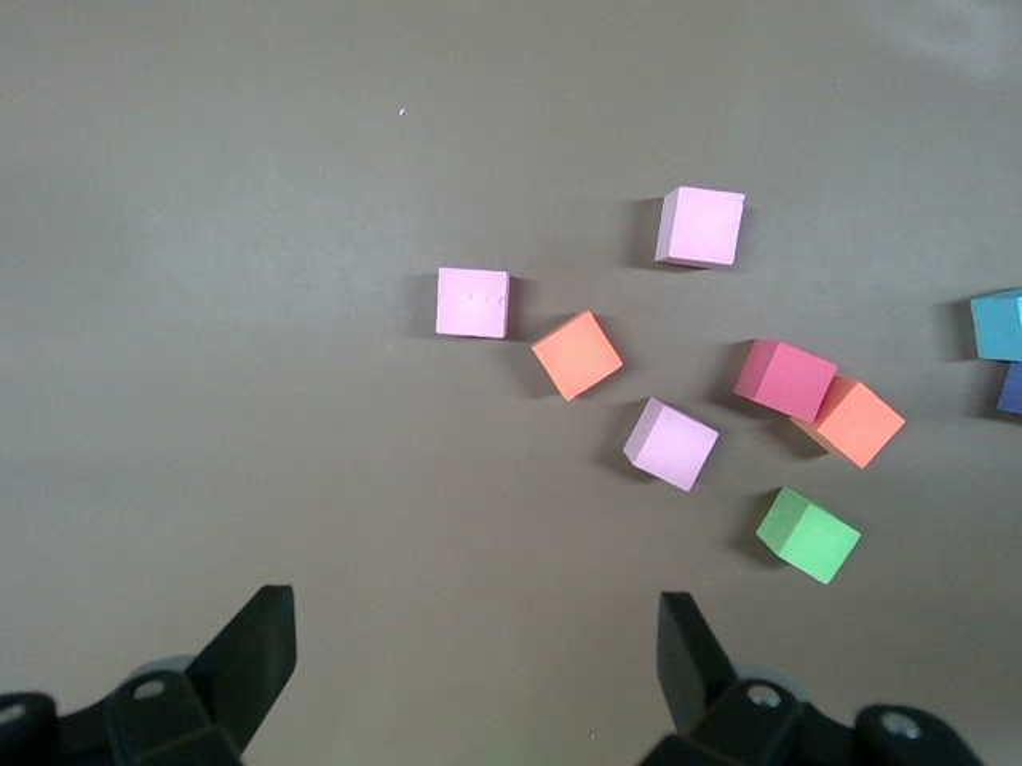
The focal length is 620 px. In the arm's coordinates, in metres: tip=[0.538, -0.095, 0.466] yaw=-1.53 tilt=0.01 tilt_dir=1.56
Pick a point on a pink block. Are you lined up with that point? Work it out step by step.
Pink block: pixel (668, 446)
Going straight down, the gripper lands at: (510, 410)
Offset right in the image ≈ 0.147 m
Offset up in the image ≈ -0.029 m
Image right, in the arm's axes = (cos(yaw), sin(yaw)) = (cos(-1.53), sin(-1.53)) = (0.041, -0.999)
Image up, in the arm's axes = (-sin(yaw), cos(yaw)) = (0.999, 0.041)
Move = offset right · image right + offset up · image up = 0.147 · (0.041, -0.999) + (-0.029) · (0.999, 0.041) = (-0.023, -0.148) m
Goal = tip + move = (0.538, -0.095) + (-0.023, -0.148) = (0.515, -0.243) m
Distance to move = √((-0.023)² + (-0.148)²) = 0.150 m
Lined up (within 0.02 m)? 0.150 ≥ 0.02, so no
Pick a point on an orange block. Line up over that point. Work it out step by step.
Orange block: pixel (577, 355)
Going straight down, the gripper lands at: (510, 410)
Offset right in the image ≈ 0.064 m
Offset up in the image ≈ 0.056 m
Image right, in the arm's axes = (cos(yaw), sin(yaw)) = (cos(-1.53), sin(-1.53)) = (0.041, -0.999)
Image up, in the arm's axes = (-sin(yaw), cos(yaw)) = (0.999, 0.041)
Move = offset right · image right + offset up · image up = 0.064 · (0.041, -0.999) + 0.056 · (0.999, 0.041) = (0.059, -0.062) m
Goal = tip + move = (0.538, -0.095) + (0.059, -0.062) = (0.597, -0.157) m
Distance to move = √(0.059² + (-0.062)²) = 0.086 m
Lined up before the move (within 0.02 m)? 0.086 ≥ 0.02, so no
